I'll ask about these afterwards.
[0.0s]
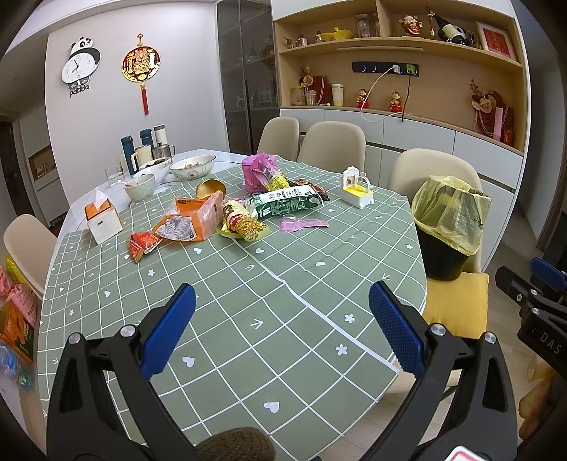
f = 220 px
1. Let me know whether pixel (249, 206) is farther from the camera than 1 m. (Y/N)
N
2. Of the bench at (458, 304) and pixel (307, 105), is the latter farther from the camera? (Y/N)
Y
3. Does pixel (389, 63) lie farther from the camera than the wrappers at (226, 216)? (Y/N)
Y
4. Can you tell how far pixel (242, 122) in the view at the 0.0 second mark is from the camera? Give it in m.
It's roughly 1.893 m from the lens.
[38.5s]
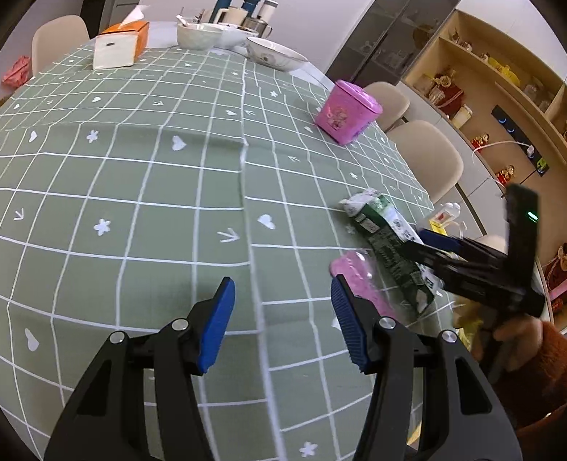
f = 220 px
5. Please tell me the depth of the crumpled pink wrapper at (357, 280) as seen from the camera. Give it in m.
Approximately 0.202 m.
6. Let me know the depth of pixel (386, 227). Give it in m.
Depth: 0.217 m.
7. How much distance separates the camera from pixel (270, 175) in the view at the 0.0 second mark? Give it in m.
0.508 m.
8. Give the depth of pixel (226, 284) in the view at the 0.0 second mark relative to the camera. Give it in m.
0.312 m or so.
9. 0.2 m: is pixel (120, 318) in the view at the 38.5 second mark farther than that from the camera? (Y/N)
N
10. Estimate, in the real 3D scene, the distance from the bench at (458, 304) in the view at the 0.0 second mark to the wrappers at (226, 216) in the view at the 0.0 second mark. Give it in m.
It comes to 0.650 m.
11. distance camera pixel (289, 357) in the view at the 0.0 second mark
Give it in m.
It's about 0.212 m away.
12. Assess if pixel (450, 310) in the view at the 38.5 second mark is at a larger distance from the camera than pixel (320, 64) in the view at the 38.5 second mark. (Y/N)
N
